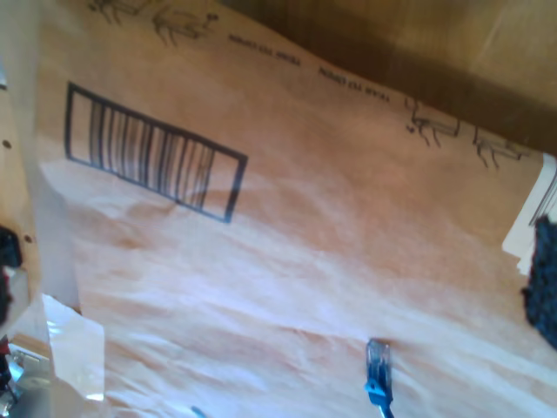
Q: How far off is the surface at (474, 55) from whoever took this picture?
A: 21.4 centimetres
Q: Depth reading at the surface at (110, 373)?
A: 42.1 centimetres
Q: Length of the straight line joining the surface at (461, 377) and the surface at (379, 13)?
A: 18.4 centimetres
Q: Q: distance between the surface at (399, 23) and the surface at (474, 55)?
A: 3.3 centimetres
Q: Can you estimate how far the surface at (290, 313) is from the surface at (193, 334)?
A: 8.7 centimetres
